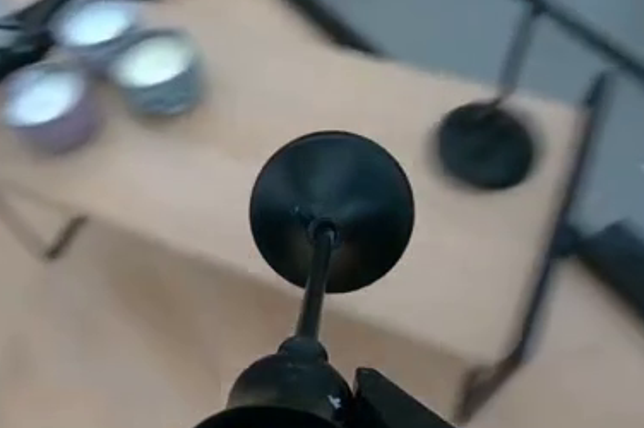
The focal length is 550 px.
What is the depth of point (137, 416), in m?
0.47
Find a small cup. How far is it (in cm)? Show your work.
Location: (156, 71)
Edge pixels: (110, 72), (202, 72)
Size in pixels = 202 − 110 = 92 px
Real size ≈ 6.5 cm
Distance = focal length × real size ÷ size in pixels = 550 × 6.5 ÷ 92 = 38.9 cm
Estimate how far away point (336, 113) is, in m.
0.40
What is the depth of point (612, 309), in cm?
46.6
